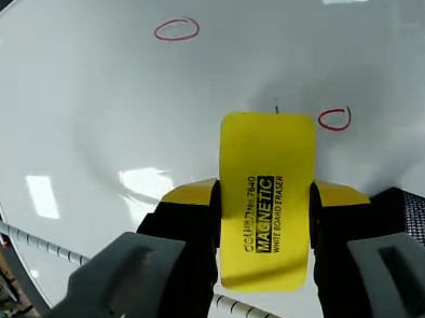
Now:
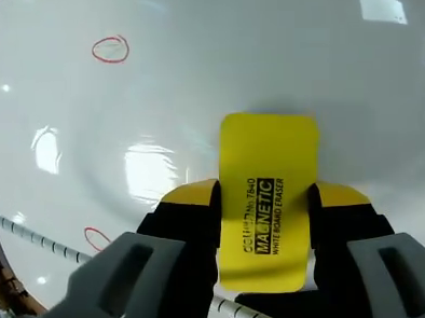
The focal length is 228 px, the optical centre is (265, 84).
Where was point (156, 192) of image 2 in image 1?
hidden
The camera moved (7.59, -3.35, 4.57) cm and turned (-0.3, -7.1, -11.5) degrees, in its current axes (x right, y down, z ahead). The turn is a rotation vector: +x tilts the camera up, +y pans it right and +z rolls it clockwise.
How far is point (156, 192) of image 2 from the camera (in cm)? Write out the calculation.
In image 1: hidden, so can't triangulate
Depth ≈ 12.7 cm
